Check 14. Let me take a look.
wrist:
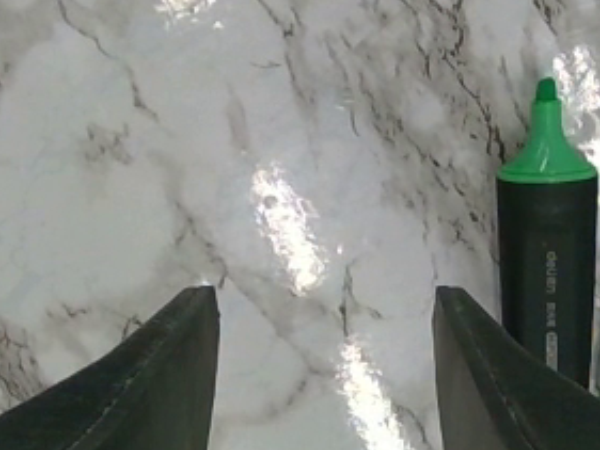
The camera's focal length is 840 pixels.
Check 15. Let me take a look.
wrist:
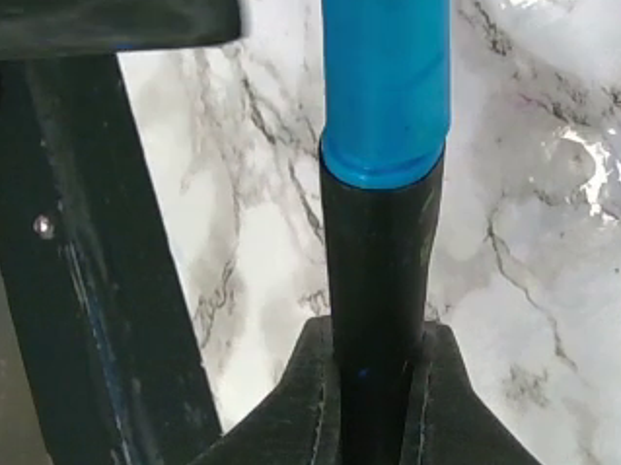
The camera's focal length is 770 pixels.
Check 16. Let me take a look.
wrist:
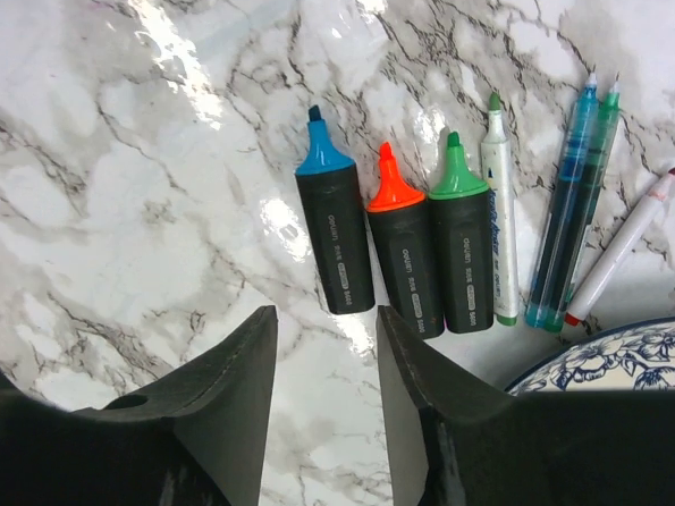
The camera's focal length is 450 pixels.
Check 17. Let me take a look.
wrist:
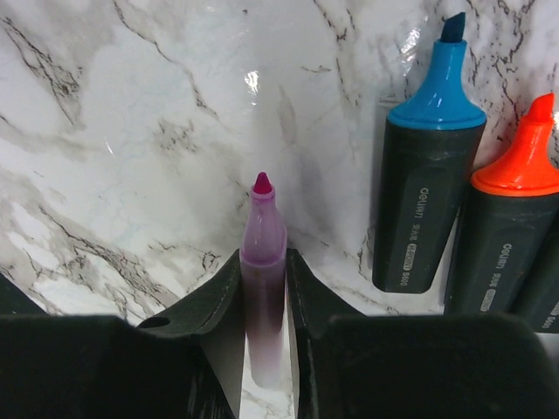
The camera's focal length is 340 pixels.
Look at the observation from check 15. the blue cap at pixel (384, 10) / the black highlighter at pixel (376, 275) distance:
3.6 cm
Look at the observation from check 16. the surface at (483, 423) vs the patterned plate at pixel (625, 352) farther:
the patterned plate at pixel (625, 352)
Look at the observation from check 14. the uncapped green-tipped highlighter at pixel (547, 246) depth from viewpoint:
22.6 cm
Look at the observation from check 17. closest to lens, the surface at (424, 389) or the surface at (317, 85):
the surface at (424, 389)
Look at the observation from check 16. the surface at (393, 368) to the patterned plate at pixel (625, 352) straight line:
18.9 cm
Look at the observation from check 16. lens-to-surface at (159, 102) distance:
19.9 cm
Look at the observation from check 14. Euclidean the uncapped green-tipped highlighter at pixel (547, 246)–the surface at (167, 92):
11.7 cm
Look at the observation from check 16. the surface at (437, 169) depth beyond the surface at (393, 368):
11.0 cm
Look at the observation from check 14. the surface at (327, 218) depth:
25.0 cm
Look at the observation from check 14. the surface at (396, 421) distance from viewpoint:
26.6 cm
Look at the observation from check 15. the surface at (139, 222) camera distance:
35.2 cm
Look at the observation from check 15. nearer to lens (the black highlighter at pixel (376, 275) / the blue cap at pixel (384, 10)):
the blue cap
